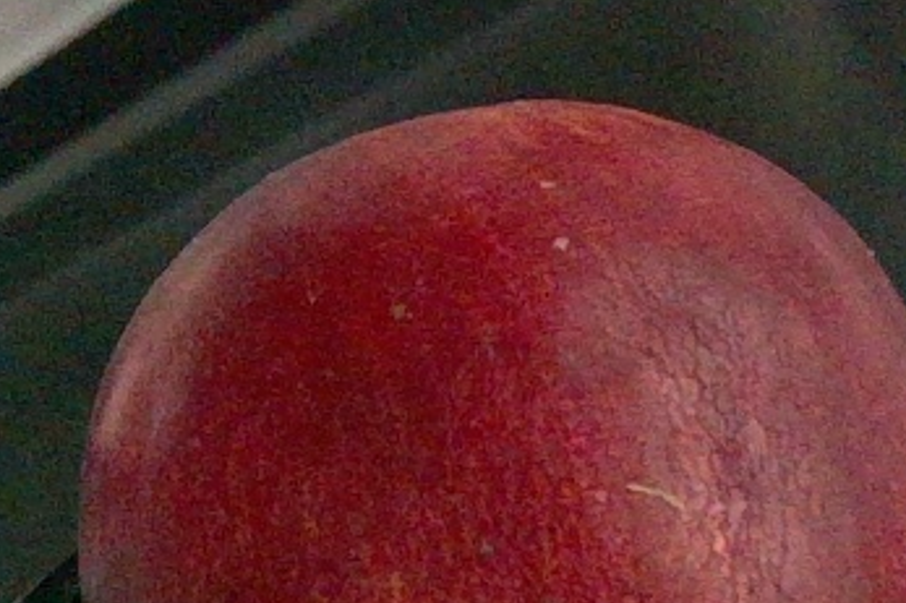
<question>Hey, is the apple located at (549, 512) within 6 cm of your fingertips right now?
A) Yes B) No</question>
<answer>A</answer>
